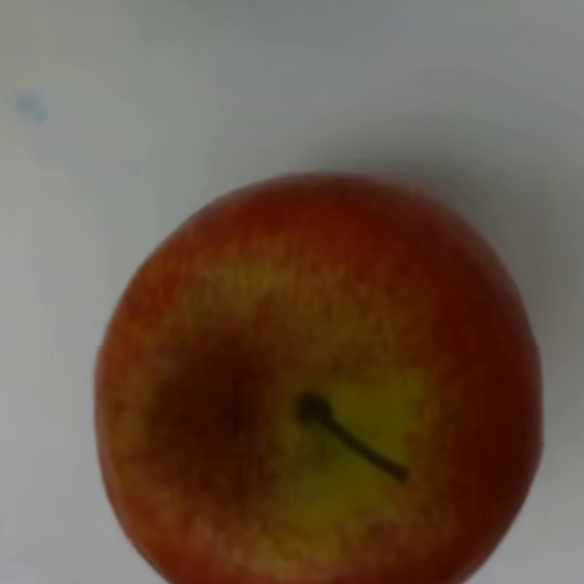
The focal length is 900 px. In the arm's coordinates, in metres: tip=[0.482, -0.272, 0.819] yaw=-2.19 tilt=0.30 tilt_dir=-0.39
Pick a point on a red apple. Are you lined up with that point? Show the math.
Red apple: pixel (316, 384)
Going straight down, the gripper lands at: (356, 416)
Offset right in the picture ≈ -0.006 m
Offset up in the picture ≈ 0.005 m
Picture right, in the arm's axes = (cos(yaw), sin(yaw)) = (cos(-2.19), sin(-2.19)) = (-0.580, -0.814)
Picture up, in the arm's axes = (-sin(yaw), cos(yaw)) = (0.814, -0.580)
Move = offset right · picture right + offset up · picture up = -0.006 · (-0.580, -0.814) + 0.005 · (0.814, -0.580) = (0.008, 0.002) m
Target = tip + move = (0.482, -0.272) + (0.008, 0.002) = (0.490, -0.270) m
Length of the move = √(0.008² + 0.002²) = 0.008 m
Lined up (within 0.02 m)? 0.008 < 0.02, so yes
